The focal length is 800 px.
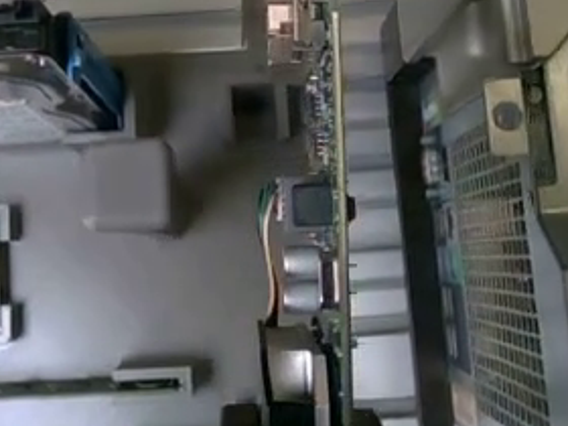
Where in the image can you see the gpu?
(315, 218)

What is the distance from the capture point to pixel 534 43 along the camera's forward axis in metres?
0.24

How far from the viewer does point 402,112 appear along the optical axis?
1.275 ft

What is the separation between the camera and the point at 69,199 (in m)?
0.39

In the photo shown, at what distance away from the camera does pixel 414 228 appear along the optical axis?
385mm

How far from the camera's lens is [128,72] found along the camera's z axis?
36.0cm

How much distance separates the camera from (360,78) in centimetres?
40.8

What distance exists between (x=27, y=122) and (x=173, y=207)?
10.5 cm

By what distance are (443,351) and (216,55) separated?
0.594ft

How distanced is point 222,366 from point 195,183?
8.9cm

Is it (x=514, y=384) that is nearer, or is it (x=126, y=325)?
(x=514, y=384)

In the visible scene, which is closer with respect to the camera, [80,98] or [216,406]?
[80,98]

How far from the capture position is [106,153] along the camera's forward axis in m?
0.25

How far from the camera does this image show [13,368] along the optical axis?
1.260 feet

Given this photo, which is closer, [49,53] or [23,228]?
[49,53]

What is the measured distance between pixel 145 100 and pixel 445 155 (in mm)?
151

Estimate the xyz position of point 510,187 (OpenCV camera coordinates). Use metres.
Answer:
(0.075, -0.009, 0.271)

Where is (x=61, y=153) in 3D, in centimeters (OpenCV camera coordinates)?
(-11.1, -3.0, 39.1)
